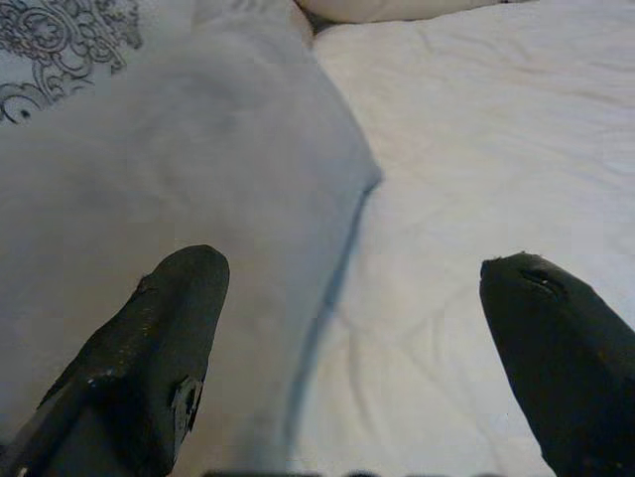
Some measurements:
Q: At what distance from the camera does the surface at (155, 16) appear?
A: 42.9 centimetres
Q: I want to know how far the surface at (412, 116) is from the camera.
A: 59.4 centimetres
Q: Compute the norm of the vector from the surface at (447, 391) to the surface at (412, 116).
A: 42.0 centimetres
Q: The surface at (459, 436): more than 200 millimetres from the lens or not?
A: yes
